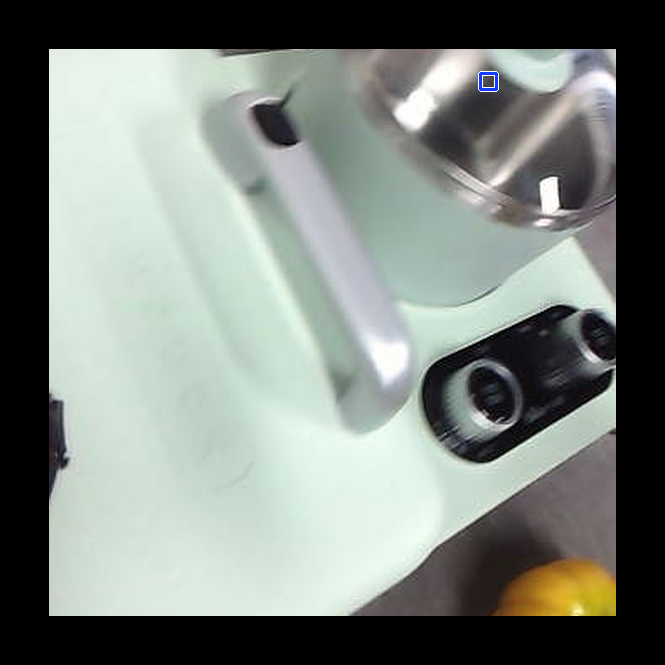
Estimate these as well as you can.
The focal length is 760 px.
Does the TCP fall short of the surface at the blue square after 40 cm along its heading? no
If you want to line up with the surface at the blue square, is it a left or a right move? right
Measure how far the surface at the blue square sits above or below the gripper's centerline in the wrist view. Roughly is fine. 2 cm up
